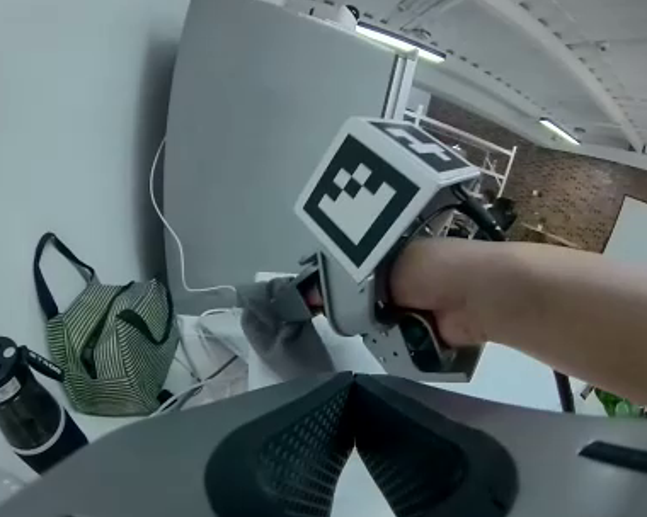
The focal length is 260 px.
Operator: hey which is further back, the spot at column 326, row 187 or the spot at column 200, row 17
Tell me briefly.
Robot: It's the spot at column 200, row 17.
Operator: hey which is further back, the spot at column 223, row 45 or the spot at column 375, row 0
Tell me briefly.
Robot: It's the spot at column 375, row 0.
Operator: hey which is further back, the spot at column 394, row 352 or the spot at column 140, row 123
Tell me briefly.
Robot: It's the spot at column 140, row 123.
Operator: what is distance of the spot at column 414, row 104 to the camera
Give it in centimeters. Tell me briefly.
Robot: That's 325.1 centimeters.
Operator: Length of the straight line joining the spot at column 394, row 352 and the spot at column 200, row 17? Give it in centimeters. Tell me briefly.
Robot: It comes to 66.7 centimeters.
